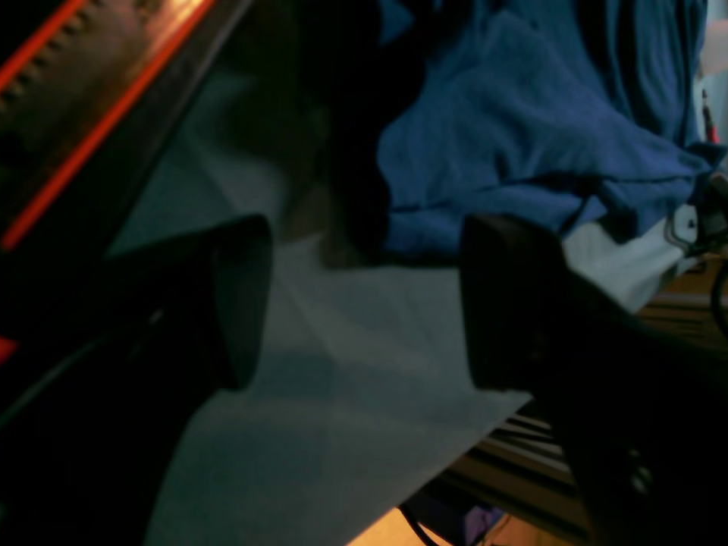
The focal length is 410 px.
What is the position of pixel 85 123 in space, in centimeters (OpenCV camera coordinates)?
(-4.9, -2.6, 7.4)

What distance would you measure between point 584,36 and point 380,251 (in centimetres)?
22.7

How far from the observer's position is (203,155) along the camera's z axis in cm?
10.8

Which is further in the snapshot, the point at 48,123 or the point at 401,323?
the point at 401,323

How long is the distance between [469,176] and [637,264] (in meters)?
0.279

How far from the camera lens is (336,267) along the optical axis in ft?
0.461

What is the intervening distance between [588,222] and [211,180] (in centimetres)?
26.3

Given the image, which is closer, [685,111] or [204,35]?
[204,35]

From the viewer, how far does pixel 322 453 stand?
14.2 centimetres

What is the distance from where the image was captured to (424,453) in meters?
0.180

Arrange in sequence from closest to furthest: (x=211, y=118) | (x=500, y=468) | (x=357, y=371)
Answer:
(x=211, y=118)
(x=357, y=371)
(x=500, y=468)

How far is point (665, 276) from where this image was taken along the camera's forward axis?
43.7 cm

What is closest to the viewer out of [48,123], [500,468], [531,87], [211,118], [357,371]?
[48,123]

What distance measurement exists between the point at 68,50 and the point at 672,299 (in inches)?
40.79

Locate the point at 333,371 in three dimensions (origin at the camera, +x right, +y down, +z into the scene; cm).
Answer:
(-1.0, 3.4, 14.3)

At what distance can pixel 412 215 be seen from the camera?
6.32 inches

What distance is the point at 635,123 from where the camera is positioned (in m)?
0.343

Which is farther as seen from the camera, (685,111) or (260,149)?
(685,111)

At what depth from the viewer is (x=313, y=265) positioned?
0.134 meters

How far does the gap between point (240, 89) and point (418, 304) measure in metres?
0.102

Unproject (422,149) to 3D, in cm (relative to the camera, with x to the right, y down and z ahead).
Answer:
(2.3, -4.9, 16.4)

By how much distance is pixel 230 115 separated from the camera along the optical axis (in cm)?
11.2
